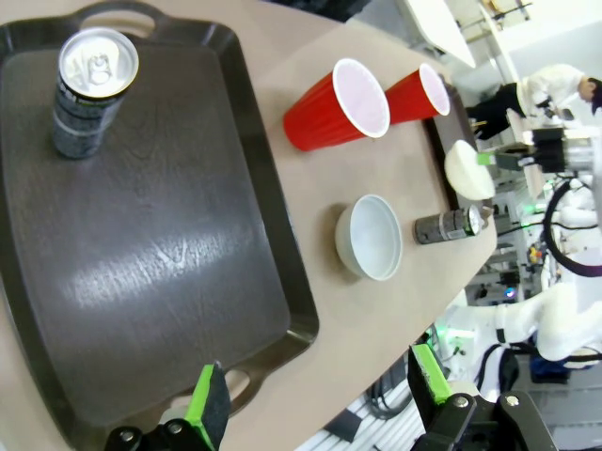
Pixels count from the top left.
(1) Distance to pixel [529, 218] exceeds distance to pixel [379, 79] by how much? Tell me briefly.
Solution: Around 169.3 cm deeper.
(2) Distance to pixel [361, 180] exceeds distance to pixel [104, 111] by how much? Tell me briefly.
Solution: Around 35.0 cm deeper.
(3) Find the distance between pixel [361, 180] and pixel [104, 111]. Tell me briefly.
Solution: The distance is about 41.7 cm.
(4) Need the farther of pixel [373, 190] and pixel [500, 319] from the camera. Tell me briefly.
Solution: My answer is pixel [500, 319].
(5) At what distance from the camera does pixel [99, 348] appear? Tell me briefly.
Solution: The camera is 24.6 cm from pixel [99, 348].
(6) How far apart, point to point, are pixel [500, 319] and pixel [99, 348]? Tell me briefly.
Solution: About 108.3 cm.
